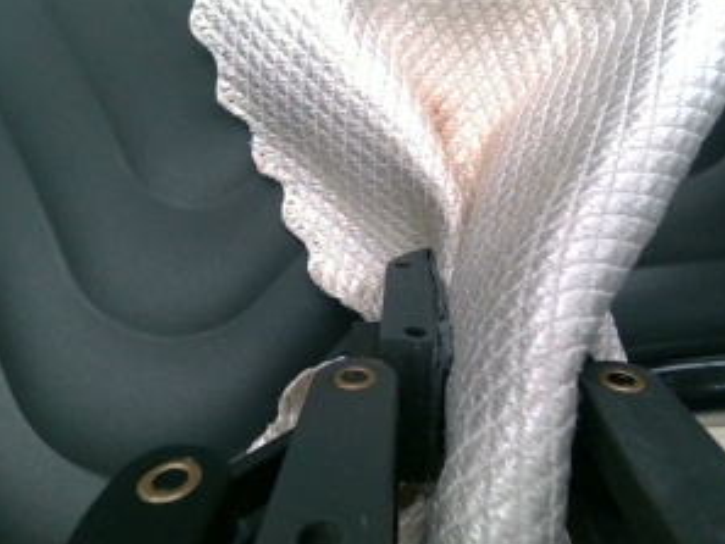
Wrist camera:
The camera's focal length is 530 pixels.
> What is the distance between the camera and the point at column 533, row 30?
13.2 cm
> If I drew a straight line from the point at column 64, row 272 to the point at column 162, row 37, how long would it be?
8.5 cm
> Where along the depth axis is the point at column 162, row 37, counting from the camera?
18.6 cm
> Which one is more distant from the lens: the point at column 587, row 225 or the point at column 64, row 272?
The point at column 64, row 272
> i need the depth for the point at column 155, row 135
18.1 cm
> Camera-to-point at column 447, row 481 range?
7.6 cm
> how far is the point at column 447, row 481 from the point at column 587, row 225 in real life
4.4 cm
